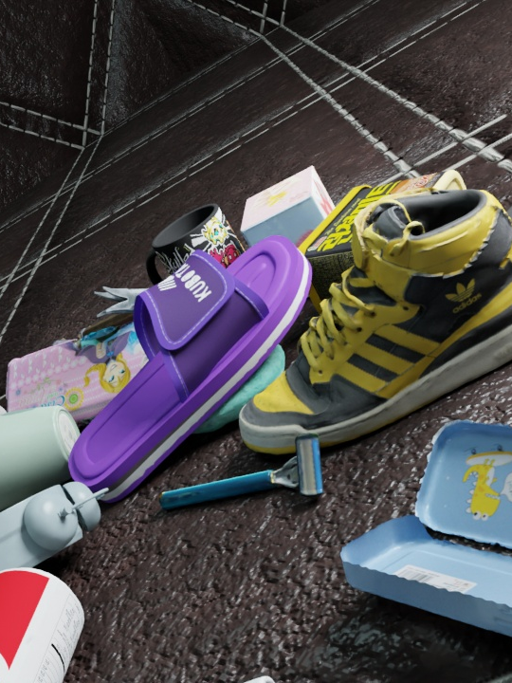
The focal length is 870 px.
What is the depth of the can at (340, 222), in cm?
74.7
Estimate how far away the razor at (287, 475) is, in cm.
60.7
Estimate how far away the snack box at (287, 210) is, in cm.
85.4
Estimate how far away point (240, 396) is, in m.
0.71
